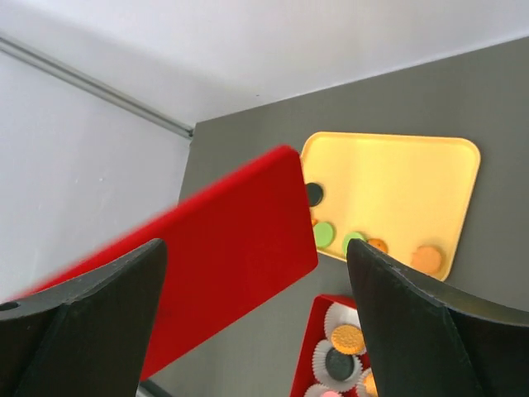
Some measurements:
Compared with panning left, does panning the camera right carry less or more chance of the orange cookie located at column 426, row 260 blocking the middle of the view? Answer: more
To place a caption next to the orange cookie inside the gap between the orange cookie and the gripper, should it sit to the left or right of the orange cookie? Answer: left
